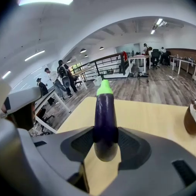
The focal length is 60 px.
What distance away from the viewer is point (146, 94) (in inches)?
43.22

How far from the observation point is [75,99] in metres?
2.285

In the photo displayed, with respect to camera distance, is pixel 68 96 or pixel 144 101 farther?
pixel 68 96

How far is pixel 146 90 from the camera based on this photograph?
118.9 cm

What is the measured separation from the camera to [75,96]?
2.496 metres

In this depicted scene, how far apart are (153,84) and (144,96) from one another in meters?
0.737

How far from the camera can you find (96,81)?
2.391 m

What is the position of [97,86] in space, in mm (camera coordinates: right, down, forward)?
(-13, -494, 2427)

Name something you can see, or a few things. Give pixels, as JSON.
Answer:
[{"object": "dark purple eggplant", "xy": [105, 118]}]

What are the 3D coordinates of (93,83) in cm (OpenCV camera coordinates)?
(-25.4, -75.7, 294.4)

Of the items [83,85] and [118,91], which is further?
[83,85]

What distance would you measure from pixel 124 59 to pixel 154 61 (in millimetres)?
2126

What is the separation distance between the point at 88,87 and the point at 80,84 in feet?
4.506

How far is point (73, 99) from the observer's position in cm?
230.7

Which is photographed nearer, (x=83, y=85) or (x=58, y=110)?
(x=58, y=110)

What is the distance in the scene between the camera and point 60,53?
3306 millimetres

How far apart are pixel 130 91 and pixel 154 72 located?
7.049 ft

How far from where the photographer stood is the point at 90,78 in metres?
3.601
